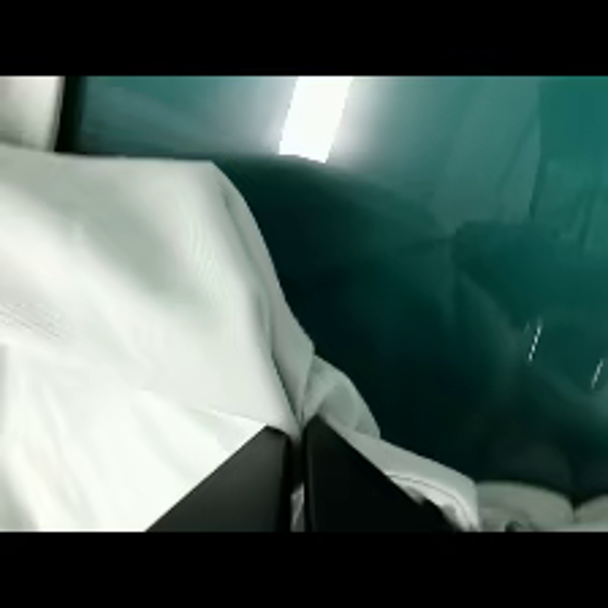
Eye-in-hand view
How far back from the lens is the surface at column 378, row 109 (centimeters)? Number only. 23.1
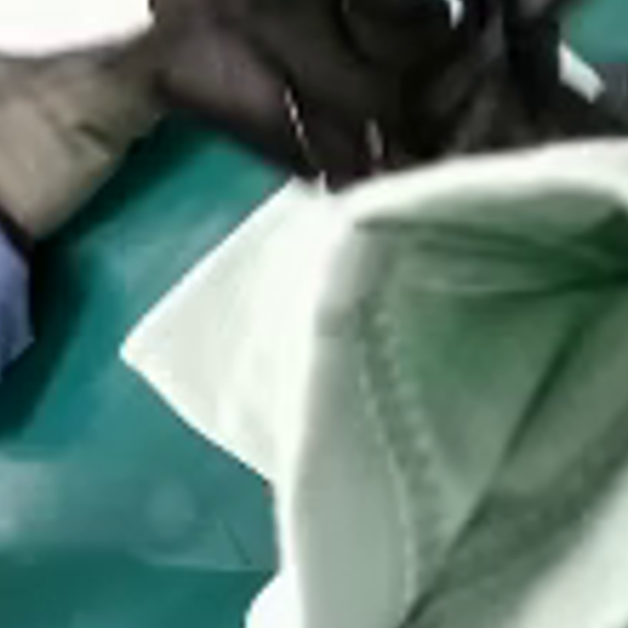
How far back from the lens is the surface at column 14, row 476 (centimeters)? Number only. 64.8
